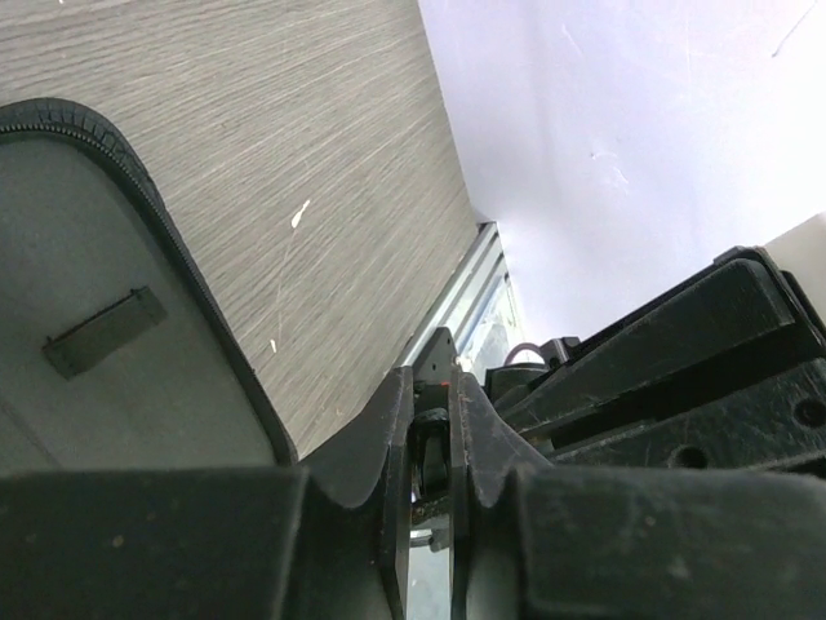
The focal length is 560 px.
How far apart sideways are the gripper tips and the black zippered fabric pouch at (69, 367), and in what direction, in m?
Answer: 0.14 m left or so.
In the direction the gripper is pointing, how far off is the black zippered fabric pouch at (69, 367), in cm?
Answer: About 4 cm, forward only.
